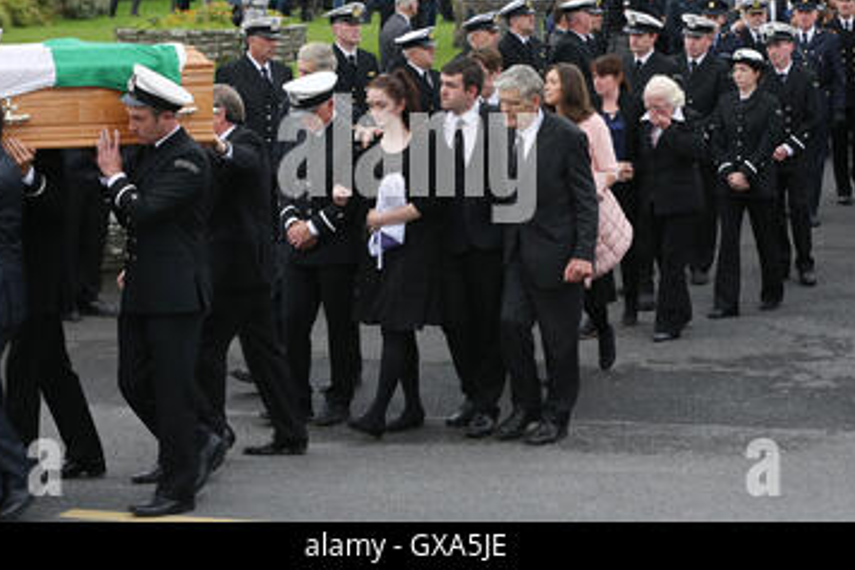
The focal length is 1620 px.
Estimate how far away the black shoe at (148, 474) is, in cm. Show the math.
Edge pixels: (131, 483), (161, 470)
True size across the view ≈ 16.5 cm
Size in the image = sqrt((161 - 131)^2 + (483 - 470)^2) = 33 px
Depth = focal length * true size / size in the image = 1620 * 16.5 / 33 = 810.0 cm
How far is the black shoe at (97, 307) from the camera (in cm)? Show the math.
Edge pixels: (78, 308), (116, 308)
True size across the view ≈ 30.7 cm
Size in the image = 116 - 78 = 38 px
Depth = focal length * true size / size in the image = 1620 * 30.7 / 38 = 1308.8 cm
